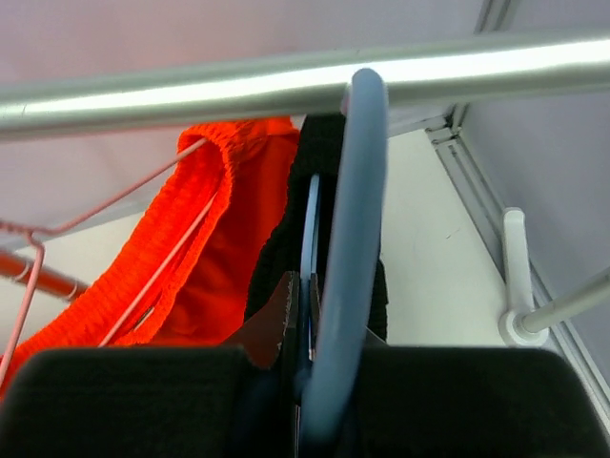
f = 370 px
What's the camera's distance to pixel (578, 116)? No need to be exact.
0.44 m
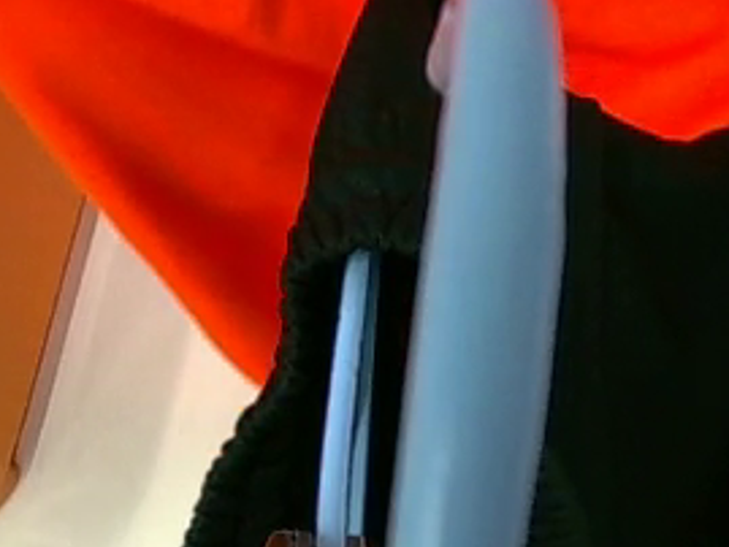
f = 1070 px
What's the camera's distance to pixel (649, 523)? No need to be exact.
0.44 m
